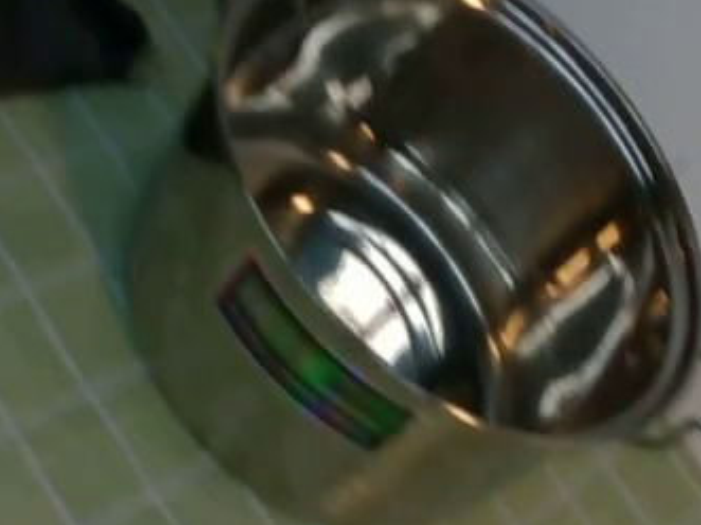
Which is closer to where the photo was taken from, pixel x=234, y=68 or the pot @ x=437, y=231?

That would be pixel x=234, y=68.

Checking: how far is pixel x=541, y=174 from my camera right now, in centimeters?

It's about 61.1 centimeters away.

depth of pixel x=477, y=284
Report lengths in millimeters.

It's 624 millimeters away.

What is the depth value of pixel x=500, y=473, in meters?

Around 0.505 meters.

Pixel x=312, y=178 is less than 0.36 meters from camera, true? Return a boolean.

false

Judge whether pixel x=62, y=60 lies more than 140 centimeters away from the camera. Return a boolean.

false

